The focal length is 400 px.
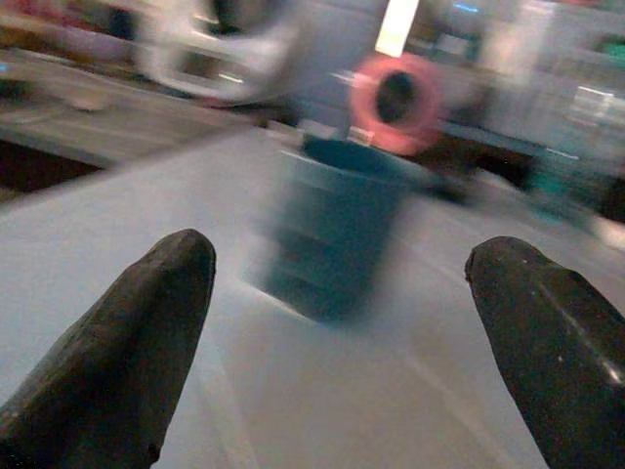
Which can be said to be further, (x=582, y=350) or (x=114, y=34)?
(x=114, y=34)

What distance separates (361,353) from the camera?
193 mm

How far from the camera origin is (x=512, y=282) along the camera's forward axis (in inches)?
3.23

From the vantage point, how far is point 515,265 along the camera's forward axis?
84 millimetres

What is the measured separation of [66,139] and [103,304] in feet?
1.410

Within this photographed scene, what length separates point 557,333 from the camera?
0.223 feet

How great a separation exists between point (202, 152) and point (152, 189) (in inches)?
4.47

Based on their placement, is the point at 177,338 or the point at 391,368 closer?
the point at 177,338

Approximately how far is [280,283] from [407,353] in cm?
7.4

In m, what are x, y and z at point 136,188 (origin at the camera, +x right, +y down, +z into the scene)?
(-0.149, -0.035, 0.333)

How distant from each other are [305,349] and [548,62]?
1.877ft

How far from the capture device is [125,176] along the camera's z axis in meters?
0.353

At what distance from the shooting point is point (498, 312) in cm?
8.7

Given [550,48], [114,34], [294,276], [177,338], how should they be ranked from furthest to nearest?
[114,34], [550,48], [294,276], [177,338]

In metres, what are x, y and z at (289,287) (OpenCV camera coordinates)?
(-0.012, 0.031, 0.213)

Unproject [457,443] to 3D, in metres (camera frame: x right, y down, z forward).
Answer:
(0.057, 0.083, 0.154)

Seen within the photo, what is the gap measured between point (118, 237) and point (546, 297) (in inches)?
9.80

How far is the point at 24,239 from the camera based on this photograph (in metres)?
0.240

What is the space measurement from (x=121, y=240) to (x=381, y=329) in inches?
6.73

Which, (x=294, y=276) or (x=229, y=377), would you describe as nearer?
(x=229, y=377)

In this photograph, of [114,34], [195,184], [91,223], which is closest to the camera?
[91,223]

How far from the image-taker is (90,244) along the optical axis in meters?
0.244

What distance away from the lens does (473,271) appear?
100 millimetres
